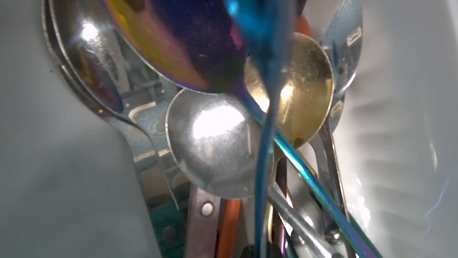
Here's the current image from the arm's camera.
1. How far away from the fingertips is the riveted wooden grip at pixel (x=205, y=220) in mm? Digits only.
27
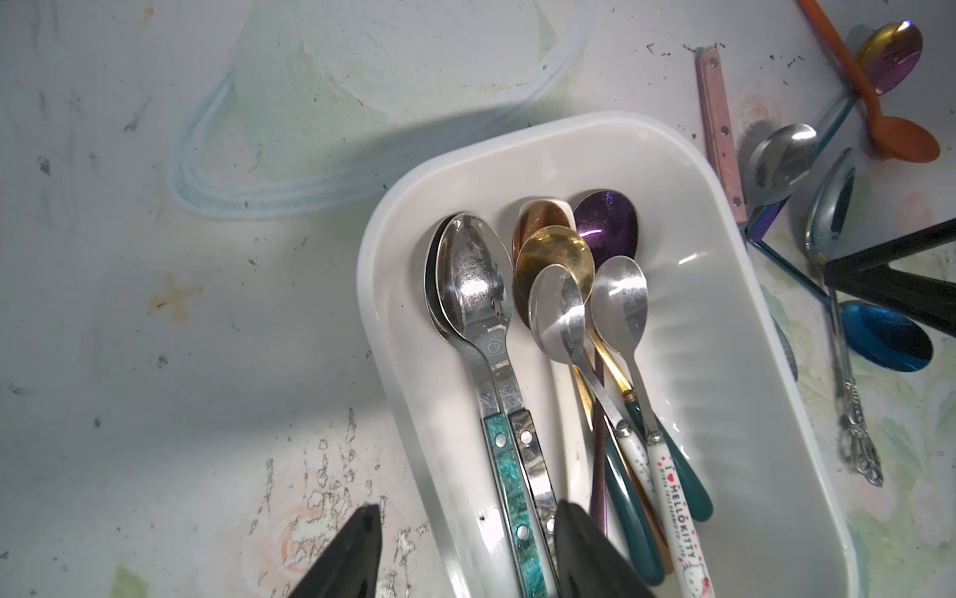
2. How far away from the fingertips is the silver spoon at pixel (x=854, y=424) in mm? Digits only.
297
